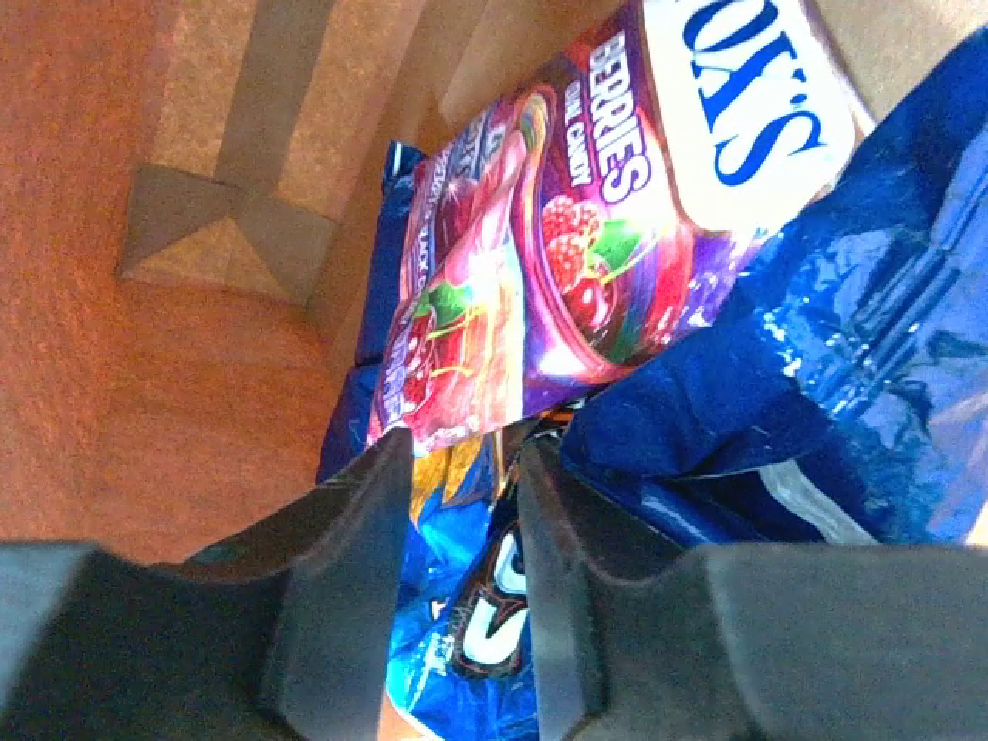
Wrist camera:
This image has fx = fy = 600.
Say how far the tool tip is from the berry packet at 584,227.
6.0 centimetres

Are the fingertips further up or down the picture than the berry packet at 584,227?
down

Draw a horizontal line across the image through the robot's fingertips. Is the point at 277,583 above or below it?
below

